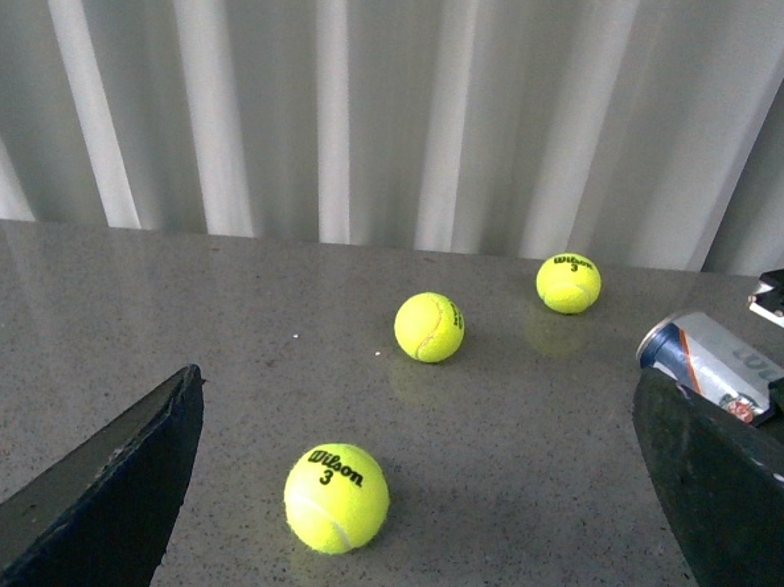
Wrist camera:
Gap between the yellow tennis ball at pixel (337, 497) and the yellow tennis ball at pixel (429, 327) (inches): 6
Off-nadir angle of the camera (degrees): 58
